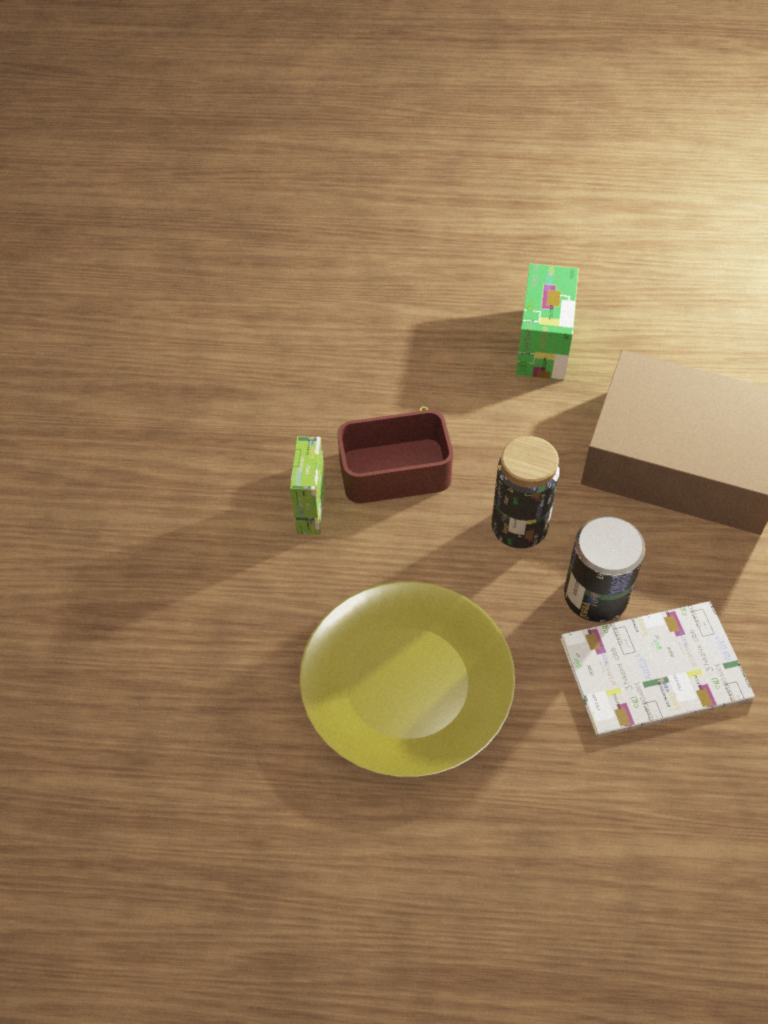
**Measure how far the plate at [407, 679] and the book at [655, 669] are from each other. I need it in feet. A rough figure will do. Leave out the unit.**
1

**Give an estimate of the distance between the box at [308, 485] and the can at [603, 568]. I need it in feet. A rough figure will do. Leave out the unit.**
1

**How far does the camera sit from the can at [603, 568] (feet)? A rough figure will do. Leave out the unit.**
4

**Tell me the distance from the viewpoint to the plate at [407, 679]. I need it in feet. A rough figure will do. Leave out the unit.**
4

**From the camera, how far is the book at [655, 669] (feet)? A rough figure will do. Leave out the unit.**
4

